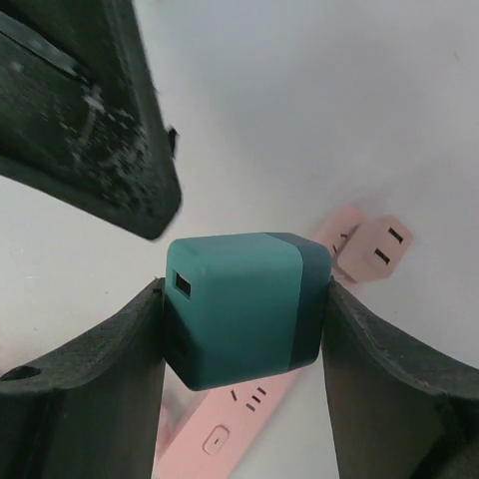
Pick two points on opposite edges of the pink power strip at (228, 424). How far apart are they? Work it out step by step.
Actual size: about 4.4 cm
Endpoints: (199, 404), (253, 441)
Apparent size = sqrt((253 - 199)^2 + (441 - 404)^2) = 65 px
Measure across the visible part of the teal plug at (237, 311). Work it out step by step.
Actual size: about 4.8 cm
Endpoints: (165, 311), (323, 311)
Apparent size = 323 - 165 = 158 px
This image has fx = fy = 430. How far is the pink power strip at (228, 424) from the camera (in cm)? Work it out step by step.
Distance = focal length * actual size / apparent size = 430 * 4.4 / 65 = 29.1 cm
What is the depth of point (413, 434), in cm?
6.6
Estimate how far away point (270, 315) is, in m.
0.124
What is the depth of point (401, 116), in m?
0.392
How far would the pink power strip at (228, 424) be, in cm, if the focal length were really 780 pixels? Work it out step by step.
Distance = focal length * actual size / apparent size = 780 * 4.4 / 65 = 52.8 cm
